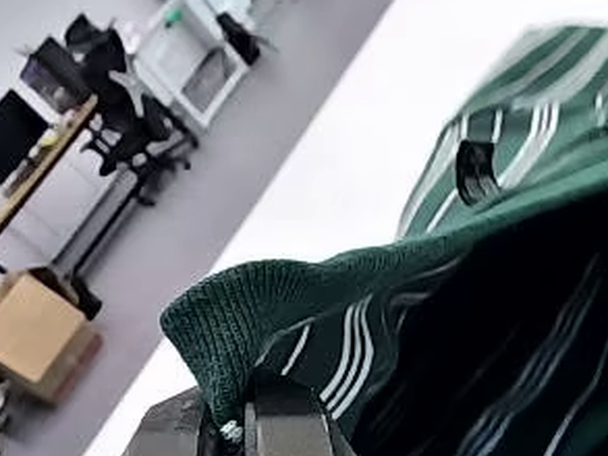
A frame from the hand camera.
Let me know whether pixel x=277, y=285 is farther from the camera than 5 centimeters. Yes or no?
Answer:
yes
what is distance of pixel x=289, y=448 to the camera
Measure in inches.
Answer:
2.8
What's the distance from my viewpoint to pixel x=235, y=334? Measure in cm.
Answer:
8.5
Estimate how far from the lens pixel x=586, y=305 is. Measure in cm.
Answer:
21.7
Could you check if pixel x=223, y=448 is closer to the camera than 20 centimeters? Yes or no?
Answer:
yes
